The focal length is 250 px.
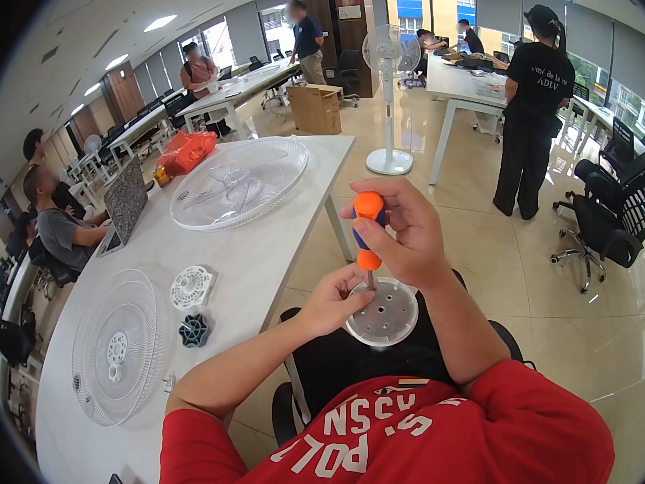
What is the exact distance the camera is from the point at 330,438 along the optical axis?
249 mm

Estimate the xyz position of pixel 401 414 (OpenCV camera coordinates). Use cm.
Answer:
(9.9, 22.9, 25.7)

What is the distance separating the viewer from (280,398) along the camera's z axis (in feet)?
1.70

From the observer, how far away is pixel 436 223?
0.718 ft

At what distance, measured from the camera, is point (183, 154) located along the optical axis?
0.94m

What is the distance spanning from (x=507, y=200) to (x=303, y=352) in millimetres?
1753

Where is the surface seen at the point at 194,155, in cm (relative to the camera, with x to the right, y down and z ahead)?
(-57.9, -38.1, 95.1)

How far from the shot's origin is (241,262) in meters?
0.55

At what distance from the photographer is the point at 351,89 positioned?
370.8cm

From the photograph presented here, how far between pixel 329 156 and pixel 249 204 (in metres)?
0.31

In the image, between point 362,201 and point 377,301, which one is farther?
point 377,301

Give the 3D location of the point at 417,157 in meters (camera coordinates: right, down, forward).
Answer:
(0.825, -0.748, 1.987)

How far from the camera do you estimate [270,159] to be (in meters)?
0.80

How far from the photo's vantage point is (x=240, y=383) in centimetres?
30.1

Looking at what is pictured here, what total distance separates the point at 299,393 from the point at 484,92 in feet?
6.93

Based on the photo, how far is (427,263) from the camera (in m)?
0.23

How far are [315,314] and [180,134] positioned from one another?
4.276ft

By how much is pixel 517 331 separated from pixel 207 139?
184.7 cm

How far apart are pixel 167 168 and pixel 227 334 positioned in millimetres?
905
